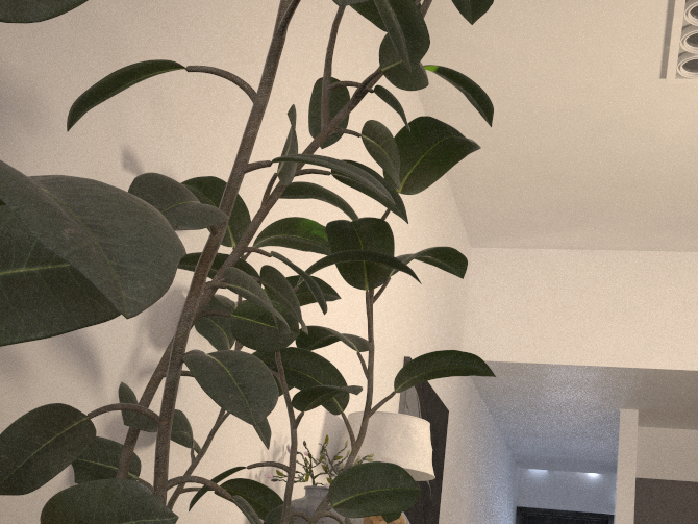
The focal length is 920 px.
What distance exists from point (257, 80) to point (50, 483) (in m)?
1.37

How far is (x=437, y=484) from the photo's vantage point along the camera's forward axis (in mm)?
5309

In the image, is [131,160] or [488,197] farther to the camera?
[488,197]

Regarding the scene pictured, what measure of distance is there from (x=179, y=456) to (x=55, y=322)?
164 centimetres

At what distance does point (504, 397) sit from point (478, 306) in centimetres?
113

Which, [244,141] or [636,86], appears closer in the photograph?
[244,141]

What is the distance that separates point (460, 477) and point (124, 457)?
5276 millimetres

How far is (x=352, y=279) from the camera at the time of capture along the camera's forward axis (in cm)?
176

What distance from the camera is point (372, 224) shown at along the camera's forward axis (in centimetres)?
167

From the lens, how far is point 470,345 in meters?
6.24

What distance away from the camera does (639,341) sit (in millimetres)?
5946

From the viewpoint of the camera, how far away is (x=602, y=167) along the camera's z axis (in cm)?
516

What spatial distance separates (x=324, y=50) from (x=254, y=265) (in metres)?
0.96

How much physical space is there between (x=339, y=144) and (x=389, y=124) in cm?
76

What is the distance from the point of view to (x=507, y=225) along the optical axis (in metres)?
6.07

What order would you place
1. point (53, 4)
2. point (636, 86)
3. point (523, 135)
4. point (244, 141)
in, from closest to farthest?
point (53, 4) → point (244, 141) → point (636, 86) → point (523, 135)

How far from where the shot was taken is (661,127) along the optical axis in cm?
470

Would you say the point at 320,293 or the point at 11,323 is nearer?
the point at 11,323

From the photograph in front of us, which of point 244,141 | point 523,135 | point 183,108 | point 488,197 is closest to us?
point 244,141

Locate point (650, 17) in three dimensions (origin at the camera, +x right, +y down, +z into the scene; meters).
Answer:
(1.26, -1.02, 3.91)

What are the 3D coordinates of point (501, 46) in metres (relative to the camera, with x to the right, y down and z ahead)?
(0.69, -0.96, 4.25)

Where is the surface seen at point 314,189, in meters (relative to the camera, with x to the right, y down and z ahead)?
(-0.07, -0.14, 1.84)

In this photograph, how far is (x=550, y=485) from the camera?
10191mm
